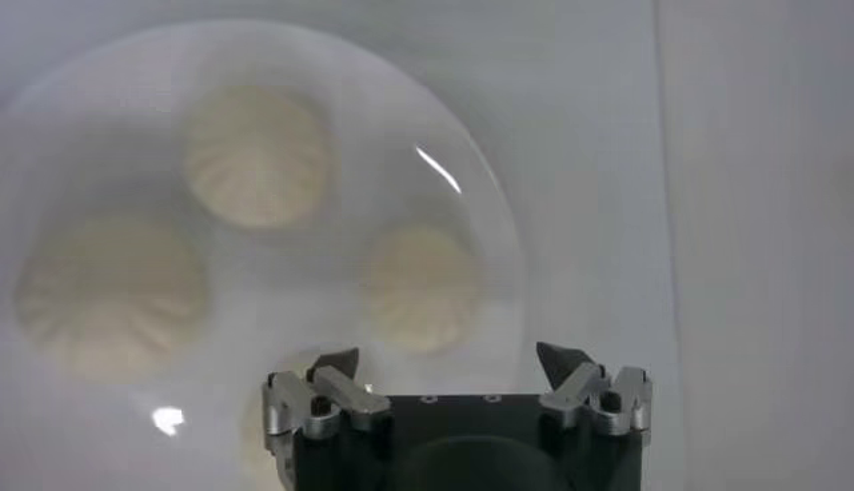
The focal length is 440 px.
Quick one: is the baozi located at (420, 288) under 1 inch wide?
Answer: No
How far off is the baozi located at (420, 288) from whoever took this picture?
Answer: ~11.9 inches
